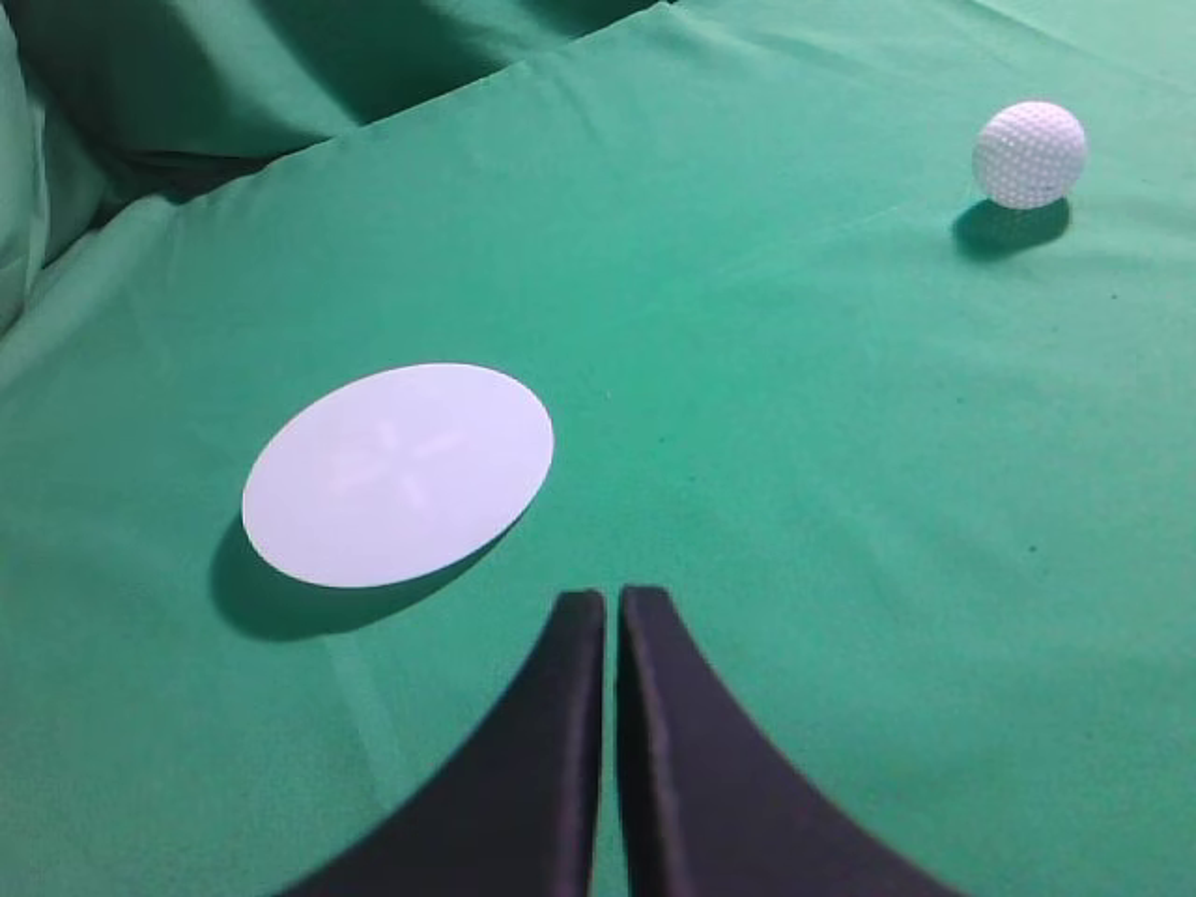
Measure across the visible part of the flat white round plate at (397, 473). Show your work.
True size ≈ 11.6 cm
Edges: (243, 527), (552, 424)
Size in the image = √((552 - 243)² + (527 - 424)²) = 326 px
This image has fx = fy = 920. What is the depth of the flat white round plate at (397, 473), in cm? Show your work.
Distance from the camera = focal length · true size / size in the image = 920 · 11.6 / 326 = 32.7 cm
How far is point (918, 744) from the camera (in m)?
0.216
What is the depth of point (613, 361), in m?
0.363
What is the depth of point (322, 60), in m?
0.648
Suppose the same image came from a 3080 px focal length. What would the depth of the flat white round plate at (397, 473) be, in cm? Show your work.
Distance from the camera = focal length · true size / size in the image = 3080 · 11.6 / 326 = 109.6 cm
